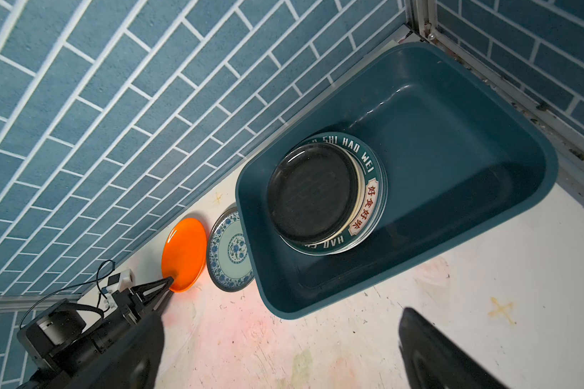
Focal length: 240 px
> How far must the end effector move forward until its tips are level with the teal-patterned plate at column 230, row 250 (inches)? Round it. Digits only.
12
> Going 19 in along the direction the fingers point: short of the dark blue plastic bin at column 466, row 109 still?
No
> Are my fingertips within 20 in of the black plate at column 314, row 190?
Yes
